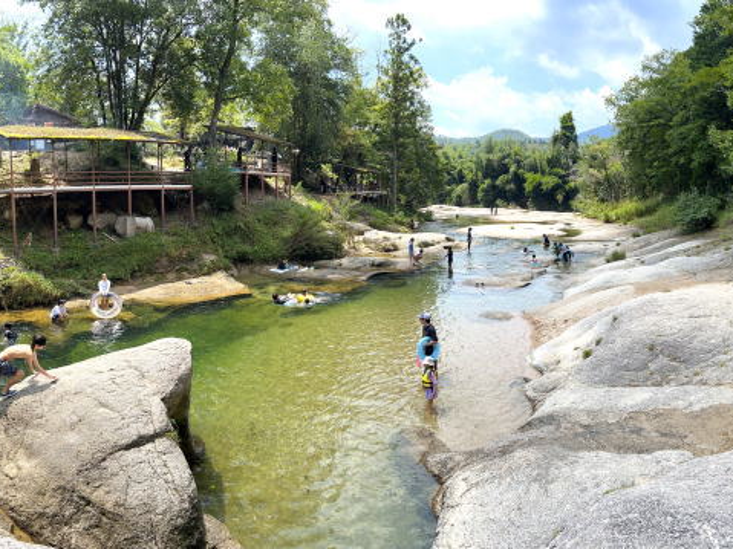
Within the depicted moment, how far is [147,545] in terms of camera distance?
332 inches

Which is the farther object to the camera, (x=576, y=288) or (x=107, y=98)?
(x=107, y=98)

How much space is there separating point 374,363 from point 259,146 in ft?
119

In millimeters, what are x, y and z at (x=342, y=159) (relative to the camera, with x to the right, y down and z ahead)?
(-3058, -13915, 70079)

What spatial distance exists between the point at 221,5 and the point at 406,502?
39.5 meters

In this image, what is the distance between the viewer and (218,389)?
56.8 feet

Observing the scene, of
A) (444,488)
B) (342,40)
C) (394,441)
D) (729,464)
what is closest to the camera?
(729,464)

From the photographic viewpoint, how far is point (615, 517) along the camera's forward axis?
285 inches

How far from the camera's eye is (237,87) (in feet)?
143

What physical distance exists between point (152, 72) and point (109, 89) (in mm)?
3531

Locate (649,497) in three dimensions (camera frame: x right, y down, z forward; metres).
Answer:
(3.50, 2.77, 7.44)

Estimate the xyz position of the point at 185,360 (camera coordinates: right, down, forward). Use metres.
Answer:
(-3.95, 1.87, 12.38)

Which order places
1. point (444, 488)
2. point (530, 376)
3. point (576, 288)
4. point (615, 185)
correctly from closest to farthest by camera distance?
1. point (444, 488)
2. point (530, 376)
3. point (576, 288)
4. point (615, 185)

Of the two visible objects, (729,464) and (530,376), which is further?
(530,376)

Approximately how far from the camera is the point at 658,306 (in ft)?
57.2

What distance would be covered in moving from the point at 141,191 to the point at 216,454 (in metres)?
29.4

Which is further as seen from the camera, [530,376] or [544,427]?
[530,376]

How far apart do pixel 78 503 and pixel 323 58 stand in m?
49.7

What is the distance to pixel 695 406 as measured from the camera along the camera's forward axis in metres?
12.0

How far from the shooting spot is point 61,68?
4070cm

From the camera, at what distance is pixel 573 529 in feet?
25.3

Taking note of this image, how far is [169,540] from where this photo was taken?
336 inches

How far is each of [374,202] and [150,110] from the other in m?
34.3
